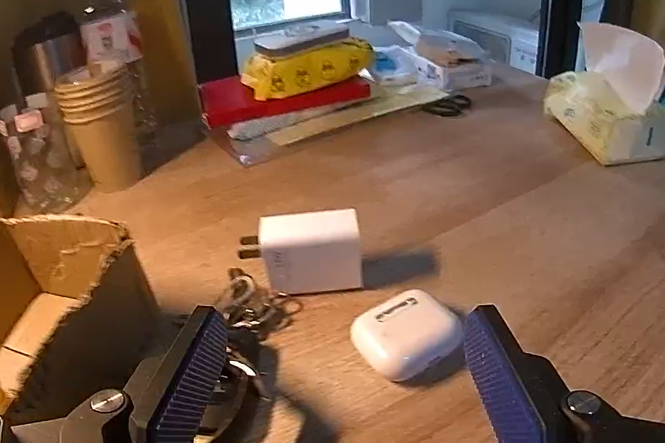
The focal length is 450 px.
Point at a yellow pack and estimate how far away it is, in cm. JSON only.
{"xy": [276, 78], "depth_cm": 44.0}
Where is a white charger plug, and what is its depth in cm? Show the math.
Location: (312, 254)
Endpoints: (296, 214), (304, 294)
Apparent size = sqrt((304 - 296)^2 + (294 - 214)^2) = 80 px
True size ≈ 4.9 cm
Depth = focal length * true size / apparent size = 450 * 4.9 / 80 = 27.6 cm
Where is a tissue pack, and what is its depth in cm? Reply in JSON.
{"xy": [617, 134], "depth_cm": 34.9}
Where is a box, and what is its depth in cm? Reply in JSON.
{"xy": [51, 300], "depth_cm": 25.8}
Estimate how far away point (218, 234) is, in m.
0.329
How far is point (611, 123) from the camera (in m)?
0.346
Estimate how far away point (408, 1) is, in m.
2.210
